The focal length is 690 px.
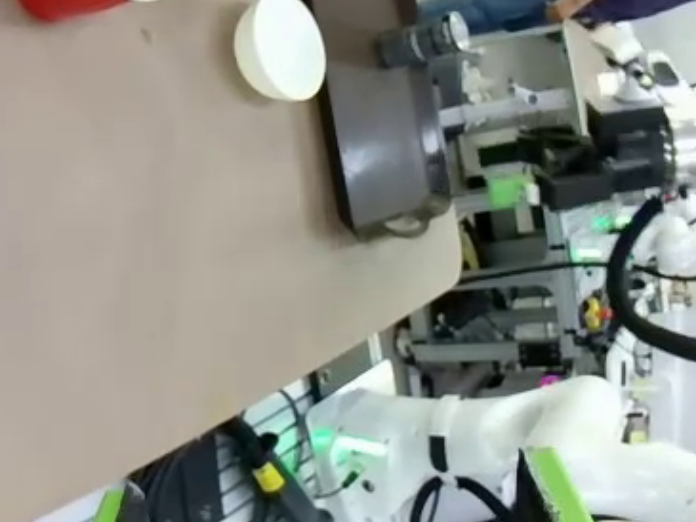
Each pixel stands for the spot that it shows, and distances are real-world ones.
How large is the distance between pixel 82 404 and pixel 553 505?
17.88 inches

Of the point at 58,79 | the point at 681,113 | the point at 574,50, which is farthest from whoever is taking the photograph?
the point at 574,50

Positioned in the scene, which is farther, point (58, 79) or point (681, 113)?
point (681, 113)

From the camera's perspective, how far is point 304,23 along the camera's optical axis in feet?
2.23

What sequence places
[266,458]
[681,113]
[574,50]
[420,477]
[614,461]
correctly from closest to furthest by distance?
[681,113] < [614,461] < [266,458] < [420,477] < [574,50]

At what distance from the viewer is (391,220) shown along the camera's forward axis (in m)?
0.90

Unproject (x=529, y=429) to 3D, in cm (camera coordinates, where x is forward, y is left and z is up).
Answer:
(87.3, -23.9, -22.2)

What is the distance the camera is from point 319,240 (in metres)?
0.76

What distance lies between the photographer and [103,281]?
0.52 m

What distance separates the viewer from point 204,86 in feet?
2.05

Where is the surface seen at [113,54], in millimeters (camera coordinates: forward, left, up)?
(532, 193, 171)

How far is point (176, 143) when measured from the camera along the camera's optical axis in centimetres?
59.1

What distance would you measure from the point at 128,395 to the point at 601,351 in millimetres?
2096

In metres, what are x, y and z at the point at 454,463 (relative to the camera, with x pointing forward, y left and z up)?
(0.916, -0.148, -0.278)

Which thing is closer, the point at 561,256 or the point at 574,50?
the point at 574,50

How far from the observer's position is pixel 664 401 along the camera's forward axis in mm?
2194

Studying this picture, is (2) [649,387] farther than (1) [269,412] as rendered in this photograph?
Yes

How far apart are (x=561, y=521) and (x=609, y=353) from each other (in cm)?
237.8

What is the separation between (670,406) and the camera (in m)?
2.17

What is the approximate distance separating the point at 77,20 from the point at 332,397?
664 mm

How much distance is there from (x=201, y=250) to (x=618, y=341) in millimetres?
2079

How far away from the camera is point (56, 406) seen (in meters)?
0.47

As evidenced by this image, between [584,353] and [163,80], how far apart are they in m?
2.11
